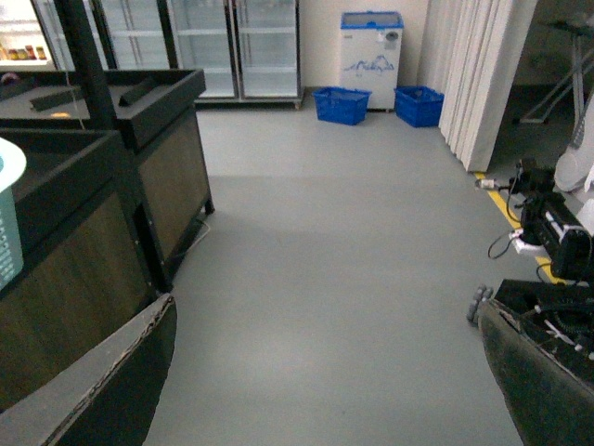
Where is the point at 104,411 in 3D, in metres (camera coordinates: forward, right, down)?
(0.069, -0.036, 0.035)

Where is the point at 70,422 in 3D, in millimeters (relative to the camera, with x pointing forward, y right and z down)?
(60, -37, 32)

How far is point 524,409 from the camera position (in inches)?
3.24

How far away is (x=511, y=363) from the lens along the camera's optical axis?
0.09m

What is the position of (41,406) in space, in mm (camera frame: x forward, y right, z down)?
(62, -44, 30)

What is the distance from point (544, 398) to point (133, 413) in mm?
87

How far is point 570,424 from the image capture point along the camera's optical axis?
0.232 feet

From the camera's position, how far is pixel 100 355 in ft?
0.24

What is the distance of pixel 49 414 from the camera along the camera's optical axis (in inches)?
2.38

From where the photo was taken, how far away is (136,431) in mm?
80

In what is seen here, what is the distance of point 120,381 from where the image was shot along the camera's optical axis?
0.07 m

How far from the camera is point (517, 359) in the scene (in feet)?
0.28

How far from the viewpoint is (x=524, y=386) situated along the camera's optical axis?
0.269ft
